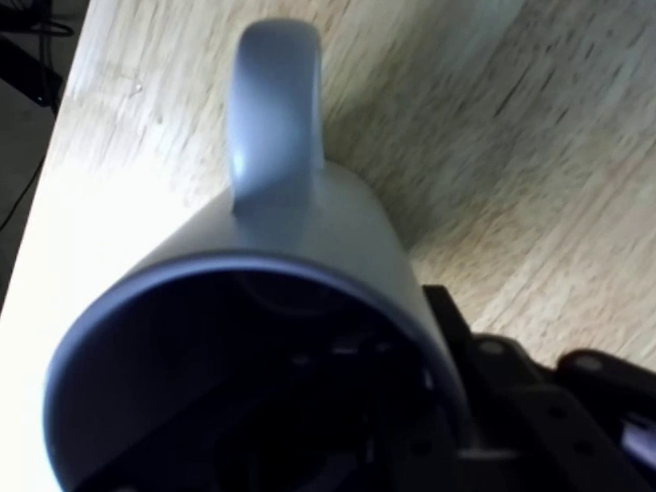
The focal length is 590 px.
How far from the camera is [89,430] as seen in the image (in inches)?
5.01

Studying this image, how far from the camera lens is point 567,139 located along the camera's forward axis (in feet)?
0.68

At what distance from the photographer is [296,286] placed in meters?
0.23

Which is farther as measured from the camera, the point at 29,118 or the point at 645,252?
the point at 29,118

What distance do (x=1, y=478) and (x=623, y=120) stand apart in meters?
0.36

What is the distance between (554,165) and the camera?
0.21 m

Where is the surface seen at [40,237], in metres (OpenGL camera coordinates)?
(-0.131, 0.004, -0.263)

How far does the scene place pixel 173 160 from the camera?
23.5 cm

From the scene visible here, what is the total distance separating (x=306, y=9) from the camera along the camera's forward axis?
20.5 cm

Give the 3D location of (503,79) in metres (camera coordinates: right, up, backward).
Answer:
(0.059, 0.057, -0.202)

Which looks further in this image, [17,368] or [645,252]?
[17,368]

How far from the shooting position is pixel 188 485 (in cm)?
8.7

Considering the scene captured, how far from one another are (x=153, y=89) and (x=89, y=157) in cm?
4.3

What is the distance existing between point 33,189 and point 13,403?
0.88 m

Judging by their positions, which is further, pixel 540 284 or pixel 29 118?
pixel 29 118

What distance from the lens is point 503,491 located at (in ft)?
0.29

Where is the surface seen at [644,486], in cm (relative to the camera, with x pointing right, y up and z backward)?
(4.2, -3.2, -7.9)

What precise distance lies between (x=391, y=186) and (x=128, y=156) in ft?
0.35

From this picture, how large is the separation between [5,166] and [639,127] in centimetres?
111.7

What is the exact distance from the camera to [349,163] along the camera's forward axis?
22.3cm

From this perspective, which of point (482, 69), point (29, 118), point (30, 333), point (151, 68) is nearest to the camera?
point (482, 69)

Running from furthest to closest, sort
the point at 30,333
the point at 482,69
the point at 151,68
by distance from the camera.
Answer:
the point at 30,333
the point at 151,68
the point at 482,69
